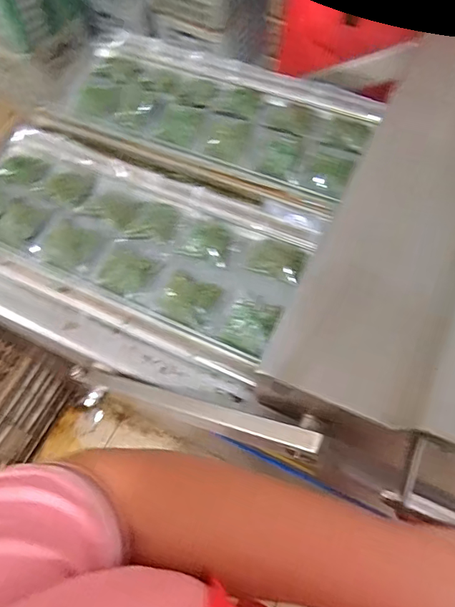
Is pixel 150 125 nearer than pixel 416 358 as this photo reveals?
No

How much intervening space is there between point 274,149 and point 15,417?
3.167 ft

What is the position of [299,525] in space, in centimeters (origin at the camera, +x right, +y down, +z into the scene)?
(4.4, 13.6, 29.2)

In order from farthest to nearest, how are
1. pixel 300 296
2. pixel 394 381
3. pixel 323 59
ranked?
pixel 323 59
pixel 300 296
pixel 394 381

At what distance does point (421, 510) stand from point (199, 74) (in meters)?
0.83

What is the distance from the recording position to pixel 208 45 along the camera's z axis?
2.01 m

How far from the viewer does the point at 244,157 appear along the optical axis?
0.78 m

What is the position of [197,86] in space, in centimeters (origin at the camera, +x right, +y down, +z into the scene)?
(-5.6, -40.0, 87.9)

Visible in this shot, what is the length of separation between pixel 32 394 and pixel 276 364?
3.423ft

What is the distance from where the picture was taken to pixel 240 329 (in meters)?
0.61

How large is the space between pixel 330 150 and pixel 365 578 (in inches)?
26.05

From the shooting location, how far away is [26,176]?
0.79 meters

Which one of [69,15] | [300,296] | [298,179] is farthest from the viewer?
[69,15]

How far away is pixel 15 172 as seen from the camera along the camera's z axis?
2.592 feet

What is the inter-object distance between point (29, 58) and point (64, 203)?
1.59m

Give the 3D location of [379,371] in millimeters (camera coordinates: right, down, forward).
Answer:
(130, 58, 406)

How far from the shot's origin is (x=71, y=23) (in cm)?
199.4

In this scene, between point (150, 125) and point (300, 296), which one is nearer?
point (300, 296)

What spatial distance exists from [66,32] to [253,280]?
73.61 inches

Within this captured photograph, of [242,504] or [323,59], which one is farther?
[323,59]

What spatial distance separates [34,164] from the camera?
0.80 metres

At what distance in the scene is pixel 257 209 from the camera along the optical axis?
0.73 meters

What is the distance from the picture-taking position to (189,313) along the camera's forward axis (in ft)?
2.14
